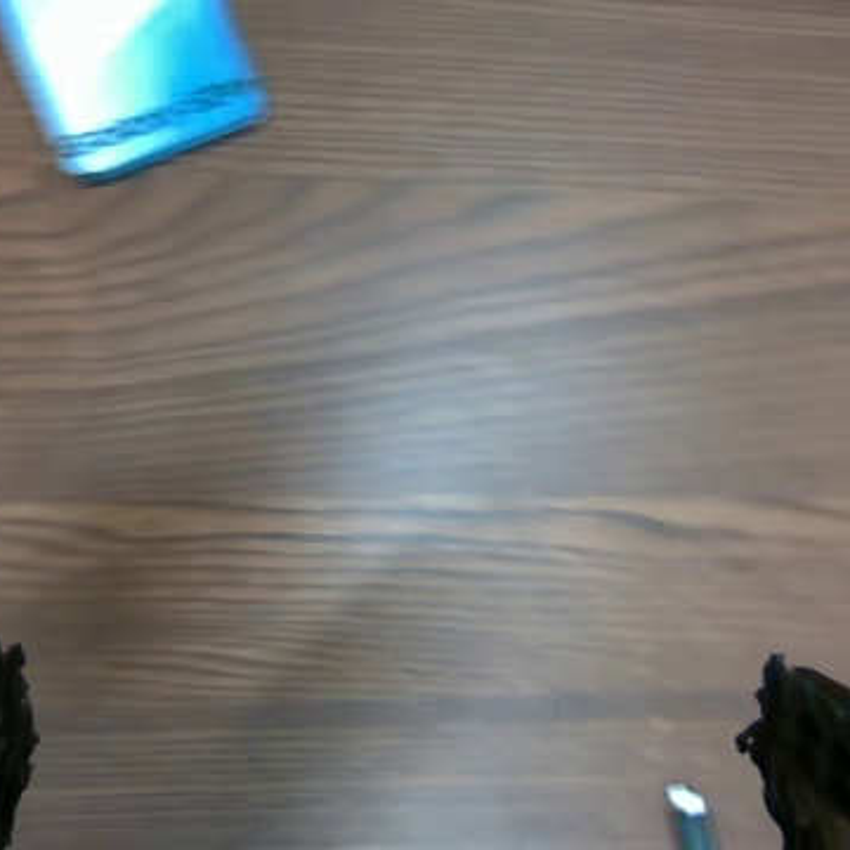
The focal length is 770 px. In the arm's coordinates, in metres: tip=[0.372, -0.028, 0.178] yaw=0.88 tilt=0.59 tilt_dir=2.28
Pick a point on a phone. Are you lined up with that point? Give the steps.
Phone: pixel (133, 67)
Where the gripper would land: (337, 579)
Gap right in the image ≈ -0.078 m
Gap up in the image ≈ 0.182 m
Image right, in the arm's axes = (cos(yaw), sin(yaw)) = (cos(0.88), sin(0.88)) = (0.637, 0.771)
Image up, in the arm's axes = (-sin(yaw), cos(yaw)) = (-0.771, 0.637)
Move = gap right × image right + gap up × image up = -0.078 × (0.637, 0.771) + 0.182 × (-0.771, 0.637) = (-0.190, 0.056) m
Target = tip + move = (0.372, -0.028) + (-0.190, 0.056) = (0.182, 0.028) m
Distance to move = √((-0.190)² + 0.056²) = 0.198 m
Lined up (within 0.02 m)? 0.198 ≥ 0.02, so no
